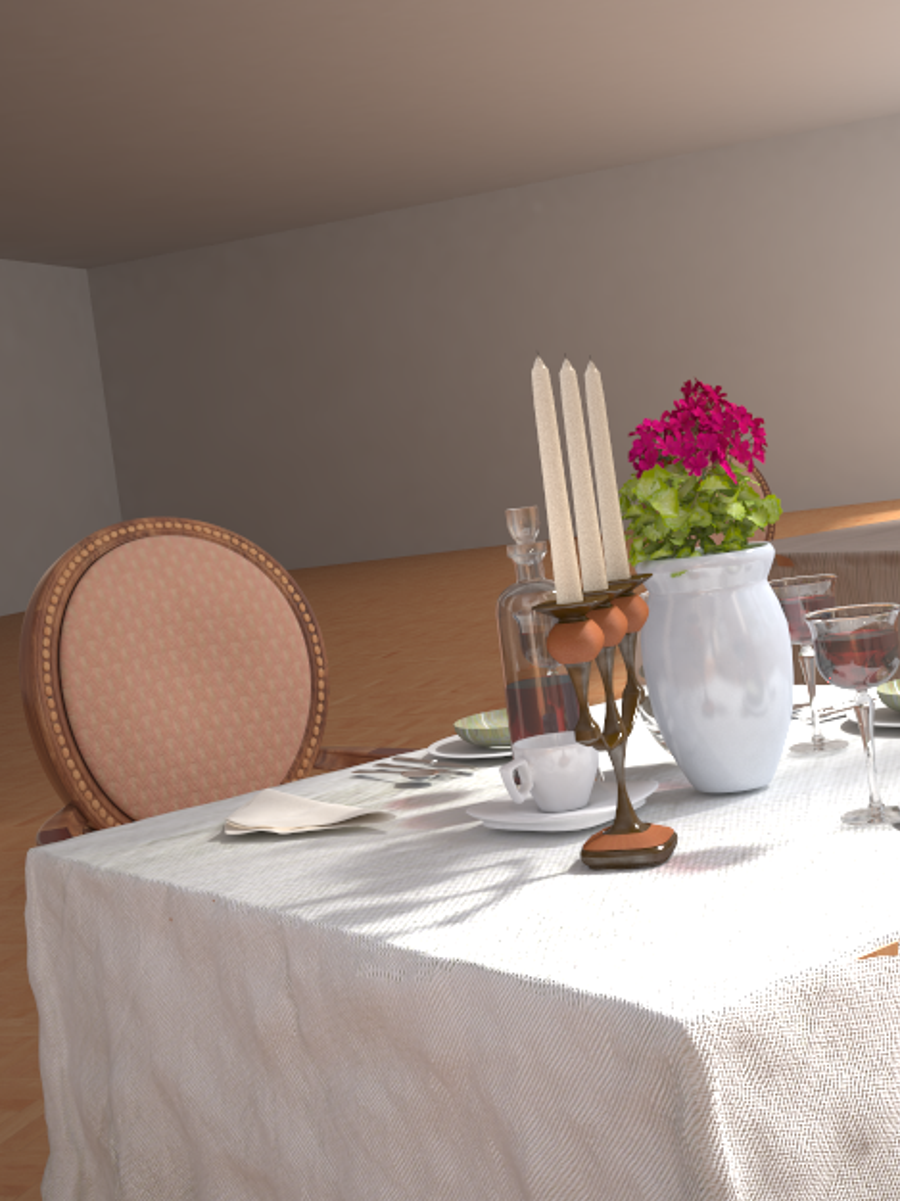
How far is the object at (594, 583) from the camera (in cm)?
108.1
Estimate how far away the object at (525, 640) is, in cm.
132.0
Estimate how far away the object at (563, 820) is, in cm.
122.3
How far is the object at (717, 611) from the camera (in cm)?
124.6
